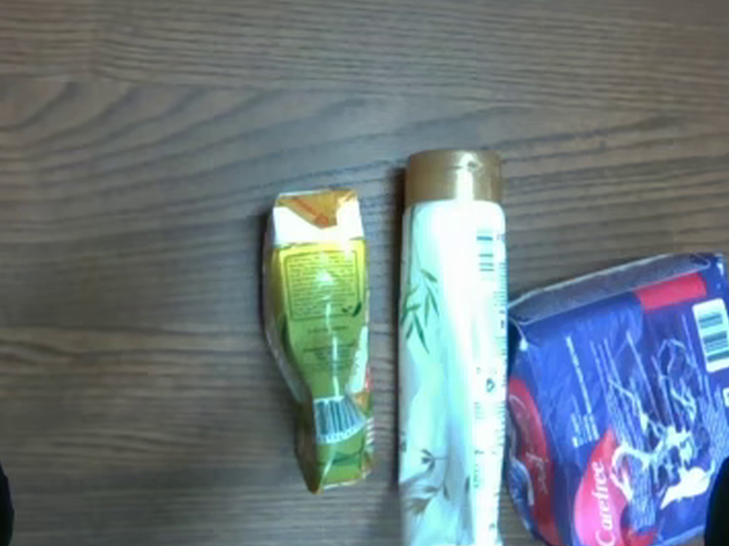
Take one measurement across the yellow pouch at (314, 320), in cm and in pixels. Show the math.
Actual size: about 12.9 cm
Opposite edges: (311, 192), (320, 491)
Apparent size = sqrt((320 - 311)^2 + (491 - 192)^2) = 299 px
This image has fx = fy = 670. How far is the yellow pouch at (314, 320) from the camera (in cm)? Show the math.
Depth = focal length * actual size / apparent size = 670 * 12.9 / 299 = 28.9 cm
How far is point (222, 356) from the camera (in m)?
0.337
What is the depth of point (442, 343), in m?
0.309
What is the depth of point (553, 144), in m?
0.372
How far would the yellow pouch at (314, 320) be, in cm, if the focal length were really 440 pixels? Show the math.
Depth = focal length * actual size / apparent size = 440 * 12.9 / 299 = 19.0 cm
